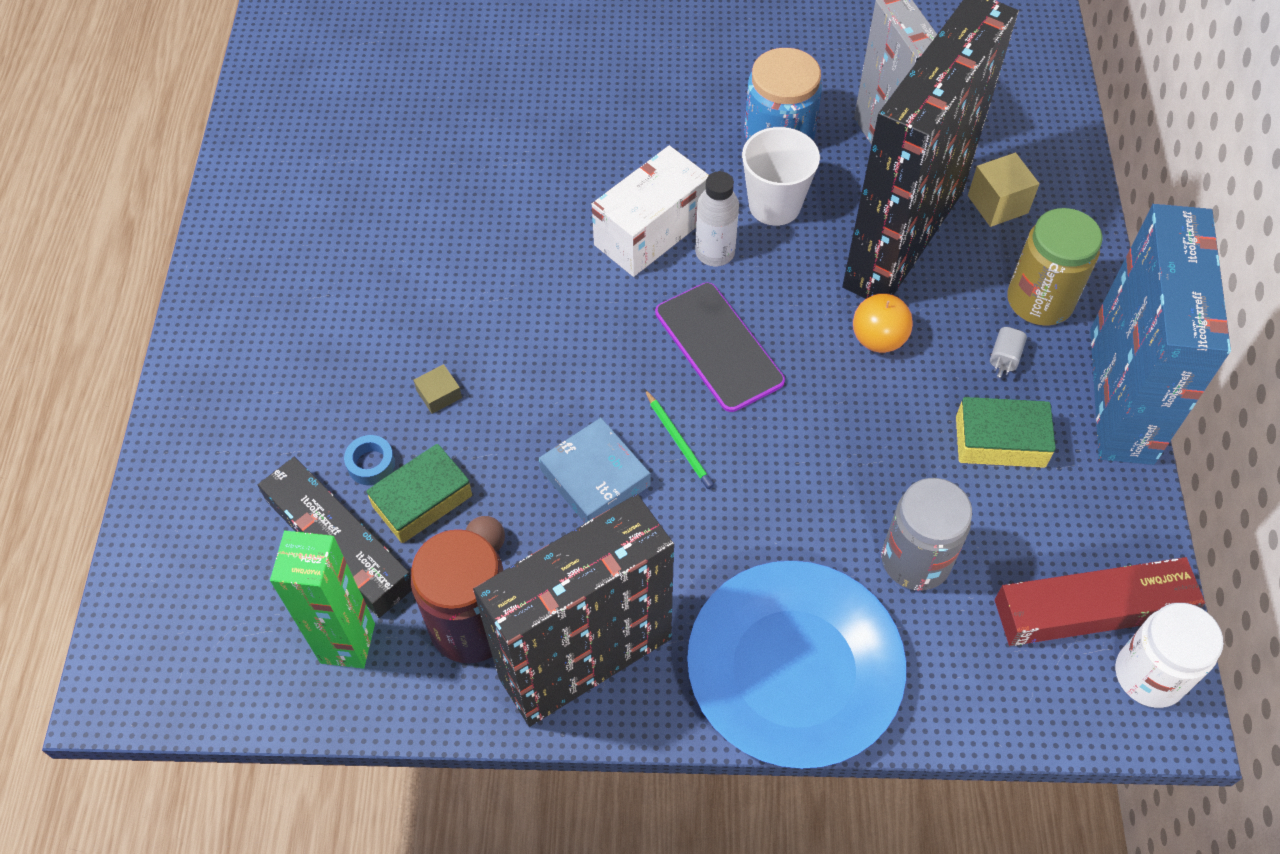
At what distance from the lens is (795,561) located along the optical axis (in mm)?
1276

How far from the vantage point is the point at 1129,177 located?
1.953m

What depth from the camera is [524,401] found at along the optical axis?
1401 millimetres

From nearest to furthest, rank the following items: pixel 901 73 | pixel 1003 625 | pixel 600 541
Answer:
1. pixel 600 541
2. pixel 1003 625
3. pixel 901 73

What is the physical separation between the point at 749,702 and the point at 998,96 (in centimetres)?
84.9

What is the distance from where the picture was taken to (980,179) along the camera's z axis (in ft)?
4.925

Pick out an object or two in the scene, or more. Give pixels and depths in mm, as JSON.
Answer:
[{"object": "charger", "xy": [1008, 350], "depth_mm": 1396}]

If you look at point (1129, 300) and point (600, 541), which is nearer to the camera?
point (600, 541)

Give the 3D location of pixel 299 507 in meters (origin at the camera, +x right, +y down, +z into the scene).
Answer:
(-0.337, 0.080, 1.295)

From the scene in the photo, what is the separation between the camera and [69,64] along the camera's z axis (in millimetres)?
2750

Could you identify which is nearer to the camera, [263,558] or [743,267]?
[263,558]

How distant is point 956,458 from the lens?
1361 millimetres

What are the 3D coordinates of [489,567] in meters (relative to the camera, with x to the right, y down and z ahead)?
(-0.133, 0.124, 1.156)

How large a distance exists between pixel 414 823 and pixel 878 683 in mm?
971

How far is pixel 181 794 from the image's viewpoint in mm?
1964

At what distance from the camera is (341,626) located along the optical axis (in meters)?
1.157

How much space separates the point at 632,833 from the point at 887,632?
835 millimetres

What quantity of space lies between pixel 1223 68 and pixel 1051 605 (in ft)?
2.628
